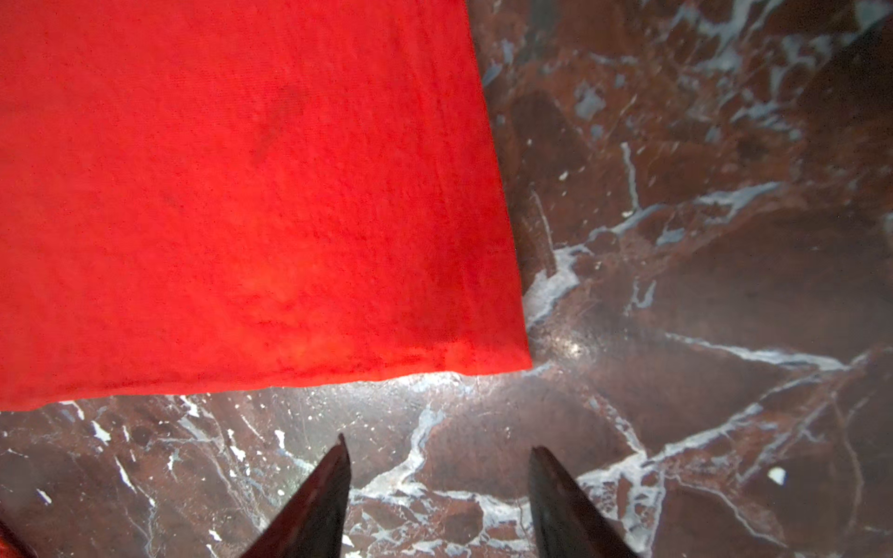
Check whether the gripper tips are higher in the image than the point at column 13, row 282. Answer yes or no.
No
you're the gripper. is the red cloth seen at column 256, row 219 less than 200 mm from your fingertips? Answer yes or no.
Yes
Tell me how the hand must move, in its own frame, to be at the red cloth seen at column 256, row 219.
67 mm left, 53 mm up and 55 mm forward
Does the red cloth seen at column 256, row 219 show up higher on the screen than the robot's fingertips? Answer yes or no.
Yes
